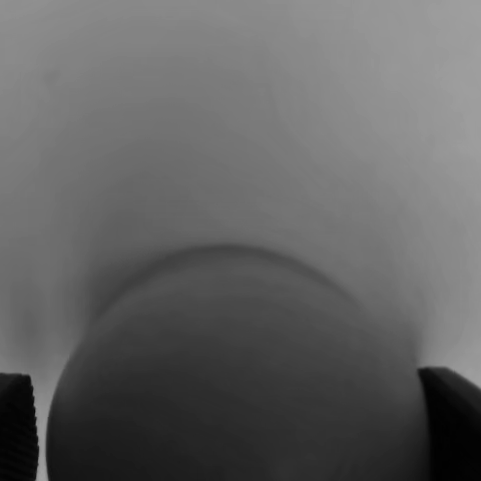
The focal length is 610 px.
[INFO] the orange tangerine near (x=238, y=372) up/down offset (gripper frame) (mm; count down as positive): -22
